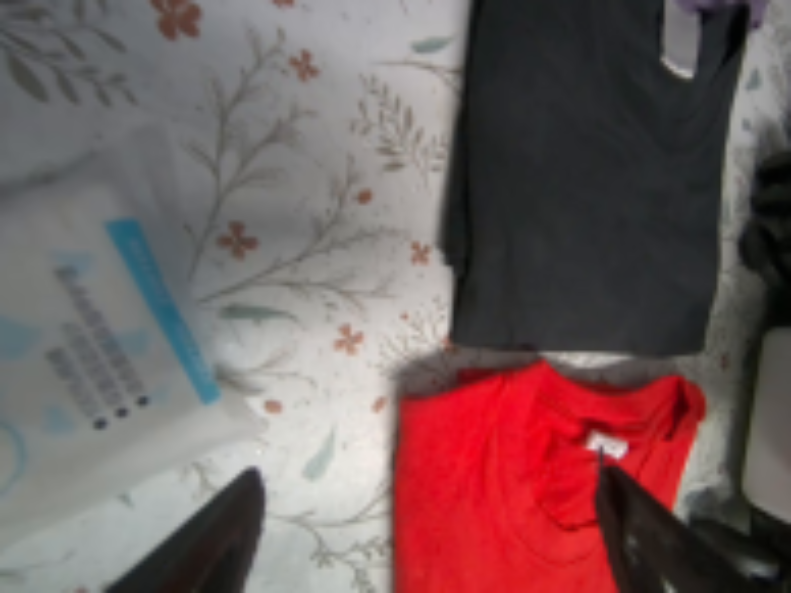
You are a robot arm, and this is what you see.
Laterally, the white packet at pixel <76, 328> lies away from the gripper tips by 10.1 centimetres left.
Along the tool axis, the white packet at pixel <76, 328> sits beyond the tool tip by 2.3 centimetres.
